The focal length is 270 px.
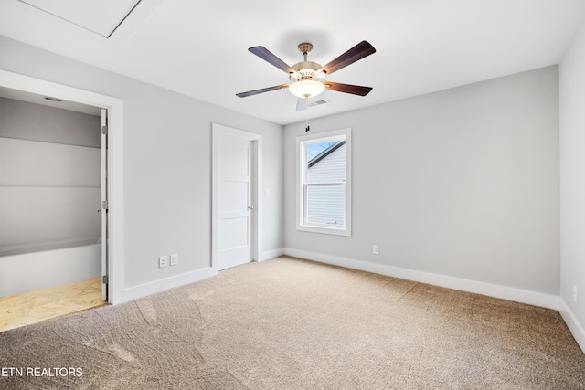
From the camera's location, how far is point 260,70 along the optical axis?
2760 millimetres

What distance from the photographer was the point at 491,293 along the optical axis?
9.79ft

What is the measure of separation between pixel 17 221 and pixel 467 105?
19.8ft

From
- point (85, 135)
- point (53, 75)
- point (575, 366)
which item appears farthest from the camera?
point (85, 135)

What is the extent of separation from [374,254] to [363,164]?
1327mm

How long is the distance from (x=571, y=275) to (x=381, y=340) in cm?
174

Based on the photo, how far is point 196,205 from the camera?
3580 millimetres

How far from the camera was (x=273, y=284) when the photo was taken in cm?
340

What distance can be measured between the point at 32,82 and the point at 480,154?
449 centimetres

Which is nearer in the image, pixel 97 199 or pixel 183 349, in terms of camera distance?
pixel 183 349

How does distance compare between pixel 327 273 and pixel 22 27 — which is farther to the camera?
pixel 327 273

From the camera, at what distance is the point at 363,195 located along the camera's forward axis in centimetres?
400

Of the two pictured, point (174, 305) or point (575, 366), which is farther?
point (174, 305)

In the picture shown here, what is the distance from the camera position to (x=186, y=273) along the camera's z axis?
3.43 metres

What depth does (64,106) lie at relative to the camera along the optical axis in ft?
12.7

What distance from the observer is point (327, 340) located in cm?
212

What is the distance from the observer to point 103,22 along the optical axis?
1980mm

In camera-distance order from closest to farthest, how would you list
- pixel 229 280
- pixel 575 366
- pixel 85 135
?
pixel 575 366 → pixel 229 280 → pixel 85 135

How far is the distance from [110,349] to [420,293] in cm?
304

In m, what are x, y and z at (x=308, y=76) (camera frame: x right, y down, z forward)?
(0.14, -1.01, 2.26)

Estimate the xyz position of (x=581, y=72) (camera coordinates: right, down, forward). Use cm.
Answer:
(219, -93, 202)

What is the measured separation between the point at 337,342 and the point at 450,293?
1.77 meters

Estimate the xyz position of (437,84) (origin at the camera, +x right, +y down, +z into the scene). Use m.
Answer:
(1.69, -1.29, 3.12)
